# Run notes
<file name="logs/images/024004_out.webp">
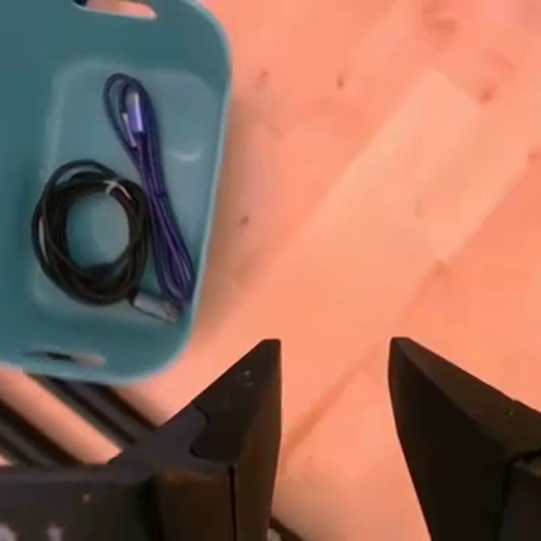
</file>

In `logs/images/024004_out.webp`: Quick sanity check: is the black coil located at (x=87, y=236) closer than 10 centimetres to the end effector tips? no
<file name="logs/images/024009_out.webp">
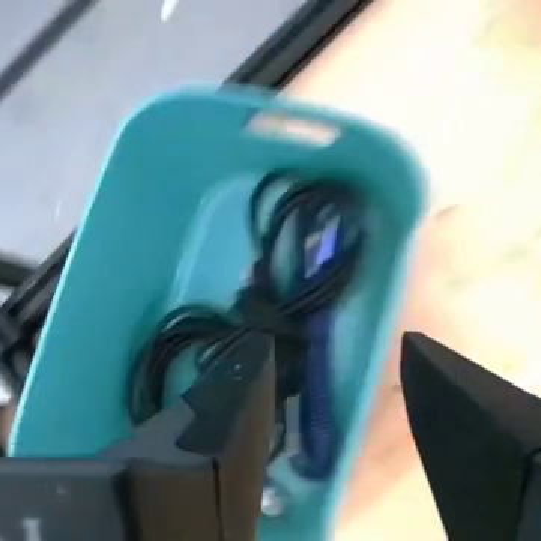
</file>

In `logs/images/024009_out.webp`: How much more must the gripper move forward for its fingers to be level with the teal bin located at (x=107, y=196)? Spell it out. fifteen centimetres
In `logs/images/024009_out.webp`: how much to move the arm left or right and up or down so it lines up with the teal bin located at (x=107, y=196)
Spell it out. left ten centimetres, up one centimetre
